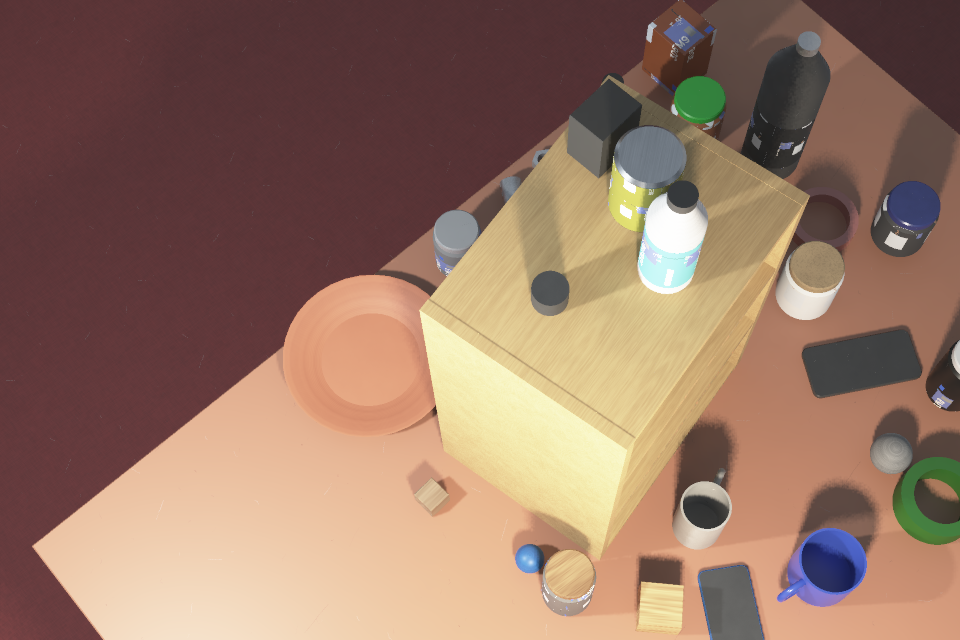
Please tell me the depth of the mug @ (702,513) as seen from the camera.
A) 190 centimeters
B) 124 centimeters
-> A
What's the length of the vector from the phone @ (861,363) to the mug @ (702,513)?
A) 64 centimeters
B) 32 centimeters
C) 89 centimeters
D) 45 centimeters
-> B
depth from camera for the phone @ (861,363)
A) 122 centimeters
B) 319 centimeters
C) 516 centimeters
D) 197 centimeters
-> D
closer one? the jar @ (568,582) / the bottle @ (672,239)
A) the jar
B) the bottle
-> B
Work out which of pixel (27,318) and pixel (819,262) is closer to the camera.
A) pixel (819,262)
B) pixel (27,318)
-> A
Work out how far pixel (149,7) is from the camera's viewpoint.
A) 1486 centimeters
B) 303 centimeters
C) 875 centimeters
D) 515 centimeters
-> B
